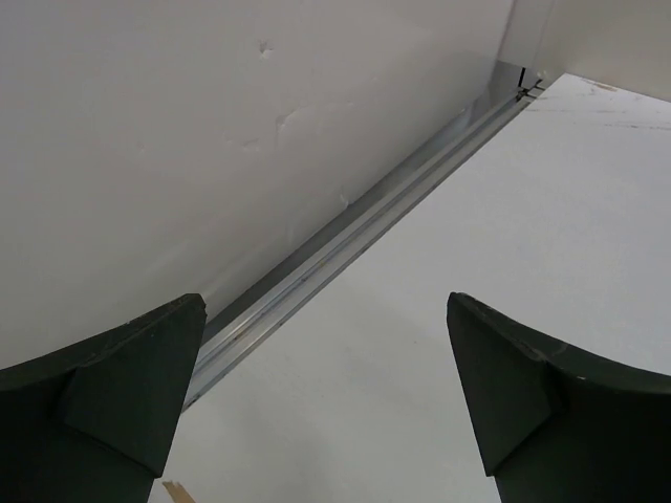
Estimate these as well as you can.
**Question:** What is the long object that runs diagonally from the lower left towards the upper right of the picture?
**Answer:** A grey metal rail

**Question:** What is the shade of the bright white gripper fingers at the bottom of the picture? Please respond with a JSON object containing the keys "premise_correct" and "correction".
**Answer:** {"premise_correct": false, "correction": "The gripper fingers are not bright white; they are dark grey to black."}

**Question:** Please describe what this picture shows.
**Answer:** The picture shows two dark gripper fingers above a plain white surface, with a grey metal rail running diagonally between that surface and a scuffed, pale wall or panel.

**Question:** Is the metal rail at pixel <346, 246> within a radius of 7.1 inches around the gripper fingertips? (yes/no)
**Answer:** No

